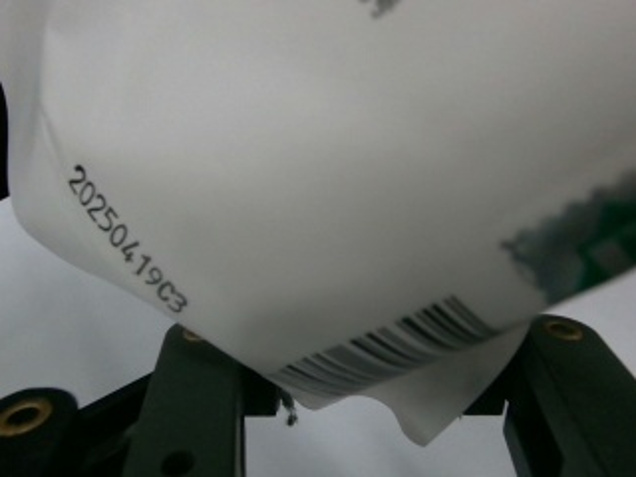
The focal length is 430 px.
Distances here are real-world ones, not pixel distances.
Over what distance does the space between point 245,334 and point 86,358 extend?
18.2 cm

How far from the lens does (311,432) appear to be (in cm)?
16.0

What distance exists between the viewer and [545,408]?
6.1 centimetres

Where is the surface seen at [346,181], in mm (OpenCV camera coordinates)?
(3, -6, 49)

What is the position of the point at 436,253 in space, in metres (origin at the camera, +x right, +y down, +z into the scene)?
(0.014, 0.002, 0.050)

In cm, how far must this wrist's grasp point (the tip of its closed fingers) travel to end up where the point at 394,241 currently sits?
6.2

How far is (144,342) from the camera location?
208mm

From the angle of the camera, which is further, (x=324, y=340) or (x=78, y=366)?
(x=78, y=366)

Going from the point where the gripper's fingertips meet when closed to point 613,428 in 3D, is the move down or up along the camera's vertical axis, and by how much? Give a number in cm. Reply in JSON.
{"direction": "down", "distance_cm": 1.8}

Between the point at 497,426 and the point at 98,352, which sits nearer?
the point at 497,426

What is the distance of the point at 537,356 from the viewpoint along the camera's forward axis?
0.068 metres

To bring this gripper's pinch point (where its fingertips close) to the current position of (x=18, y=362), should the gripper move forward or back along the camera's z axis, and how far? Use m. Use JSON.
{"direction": "forward", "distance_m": 0.104}

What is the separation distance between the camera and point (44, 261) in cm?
27.4

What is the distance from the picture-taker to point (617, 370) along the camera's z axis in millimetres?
64

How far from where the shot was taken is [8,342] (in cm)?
22.9

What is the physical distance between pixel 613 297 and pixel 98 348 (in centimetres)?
23.3

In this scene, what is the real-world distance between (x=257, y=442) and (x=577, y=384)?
129 mm

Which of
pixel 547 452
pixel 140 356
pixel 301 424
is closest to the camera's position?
pixel 547 452

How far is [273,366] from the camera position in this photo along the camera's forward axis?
66mm

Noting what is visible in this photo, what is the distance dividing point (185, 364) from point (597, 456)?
0.057 meters

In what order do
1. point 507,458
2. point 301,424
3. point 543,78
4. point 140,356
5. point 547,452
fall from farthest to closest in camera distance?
point 140,356 > point 301,424 > point 507,458 > point 547,452 > point 543,78

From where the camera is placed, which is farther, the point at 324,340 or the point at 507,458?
the point at 507,458

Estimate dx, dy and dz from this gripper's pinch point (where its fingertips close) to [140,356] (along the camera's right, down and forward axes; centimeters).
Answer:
(-9.3, 4.9, 9.0)

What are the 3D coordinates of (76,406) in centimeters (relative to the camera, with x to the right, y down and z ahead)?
(-3.5, 2.4, 6.3)

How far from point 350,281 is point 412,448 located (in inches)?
4.69

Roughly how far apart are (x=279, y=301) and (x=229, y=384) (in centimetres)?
1.6

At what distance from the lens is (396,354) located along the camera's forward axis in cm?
6.0
